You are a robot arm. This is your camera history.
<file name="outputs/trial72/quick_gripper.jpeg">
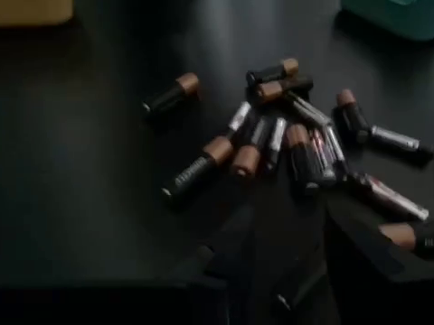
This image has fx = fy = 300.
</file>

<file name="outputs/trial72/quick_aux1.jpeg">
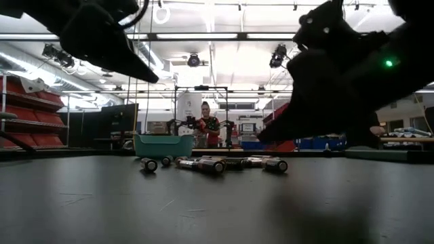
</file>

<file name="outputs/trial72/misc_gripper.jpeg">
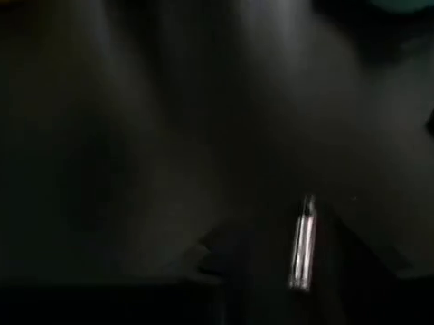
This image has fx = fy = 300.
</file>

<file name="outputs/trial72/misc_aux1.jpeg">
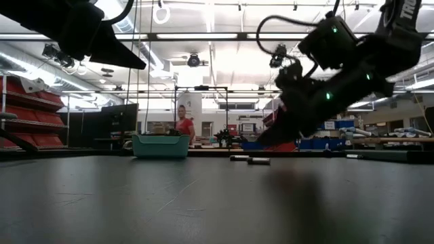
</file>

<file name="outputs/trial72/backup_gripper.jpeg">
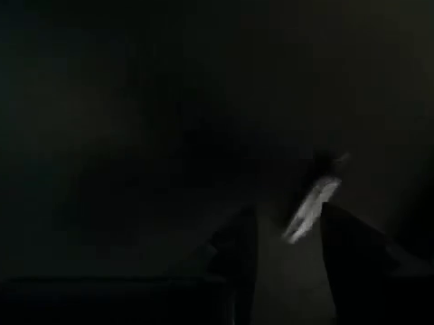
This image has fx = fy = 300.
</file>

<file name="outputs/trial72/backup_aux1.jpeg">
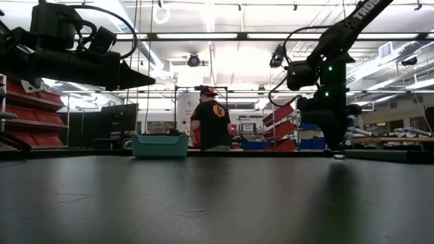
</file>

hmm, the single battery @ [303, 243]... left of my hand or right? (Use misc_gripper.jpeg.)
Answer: Right.
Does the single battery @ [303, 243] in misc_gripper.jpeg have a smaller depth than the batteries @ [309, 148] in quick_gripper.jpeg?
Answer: Yes.
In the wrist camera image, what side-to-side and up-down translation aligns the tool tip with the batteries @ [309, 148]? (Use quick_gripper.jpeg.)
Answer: Right: 2.1 centimetres, up: 0.2 centimetres.
